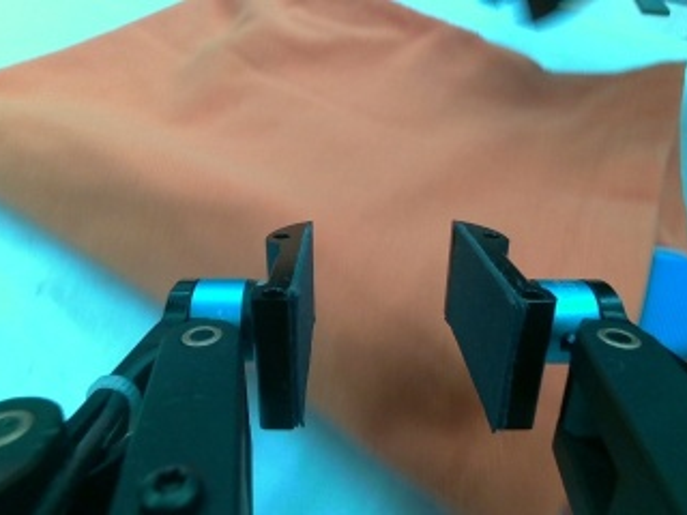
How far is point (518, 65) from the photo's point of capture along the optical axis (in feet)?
0.84

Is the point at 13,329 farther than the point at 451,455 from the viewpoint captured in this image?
Yes

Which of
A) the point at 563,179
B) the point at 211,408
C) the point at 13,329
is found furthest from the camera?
the point at 563,179

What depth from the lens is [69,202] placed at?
0.566 ft

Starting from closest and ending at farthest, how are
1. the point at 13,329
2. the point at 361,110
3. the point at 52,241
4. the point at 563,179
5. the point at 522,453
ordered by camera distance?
the point at 522,453
the point at 13,329
the point at 52,241
the point at 563,179
the point at 361,110

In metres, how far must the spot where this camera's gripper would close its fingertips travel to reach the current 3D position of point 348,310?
0.04

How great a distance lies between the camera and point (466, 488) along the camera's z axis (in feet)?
0.40

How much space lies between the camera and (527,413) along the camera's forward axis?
83 mm

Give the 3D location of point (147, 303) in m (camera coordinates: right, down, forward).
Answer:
(-0.067, 0.016, 0.159)

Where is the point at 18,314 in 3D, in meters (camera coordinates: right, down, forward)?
(-0.109, 0.019, 0.155)

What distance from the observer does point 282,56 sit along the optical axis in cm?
25.2

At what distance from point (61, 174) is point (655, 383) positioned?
0.629ft

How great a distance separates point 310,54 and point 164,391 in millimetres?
232

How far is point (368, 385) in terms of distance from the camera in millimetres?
136

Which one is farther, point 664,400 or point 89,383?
point 89,383

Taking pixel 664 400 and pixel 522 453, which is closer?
pixel 664 400

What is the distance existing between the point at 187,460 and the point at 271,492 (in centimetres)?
8.0

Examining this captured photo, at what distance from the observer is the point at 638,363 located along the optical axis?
0.07 m

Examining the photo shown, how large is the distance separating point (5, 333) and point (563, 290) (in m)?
0.17

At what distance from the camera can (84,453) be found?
6.0cm

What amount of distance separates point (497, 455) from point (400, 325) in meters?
0.05

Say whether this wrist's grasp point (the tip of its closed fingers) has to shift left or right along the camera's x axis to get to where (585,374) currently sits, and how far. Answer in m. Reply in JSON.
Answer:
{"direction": "right", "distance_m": 0.028}

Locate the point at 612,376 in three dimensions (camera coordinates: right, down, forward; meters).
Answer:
(0.038, 0.017, 0.065)

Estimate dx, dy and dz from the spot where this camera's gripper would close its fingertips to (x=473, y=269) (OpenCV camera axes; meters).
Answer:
(0.018, 0.001, -0.012)

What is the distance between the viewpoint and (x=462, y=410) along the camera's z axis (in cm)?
11.6

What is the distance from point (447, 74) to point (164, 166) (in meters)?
0.16

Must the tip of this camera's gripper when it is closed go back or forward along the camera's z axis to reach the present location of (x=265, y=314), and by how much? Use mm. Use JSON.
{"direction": "back", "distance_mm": 31}
